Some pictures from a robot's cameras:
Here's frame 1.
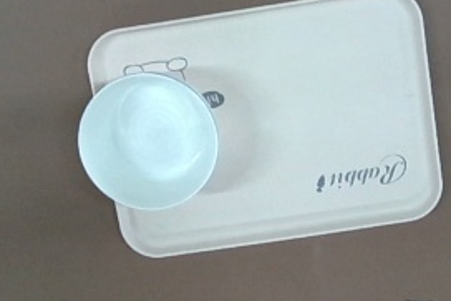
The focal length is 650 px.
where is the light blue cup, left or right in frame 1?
left
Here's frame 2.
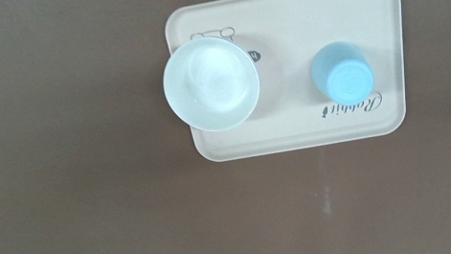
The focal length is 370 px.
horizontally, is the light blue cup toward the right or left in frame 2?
right
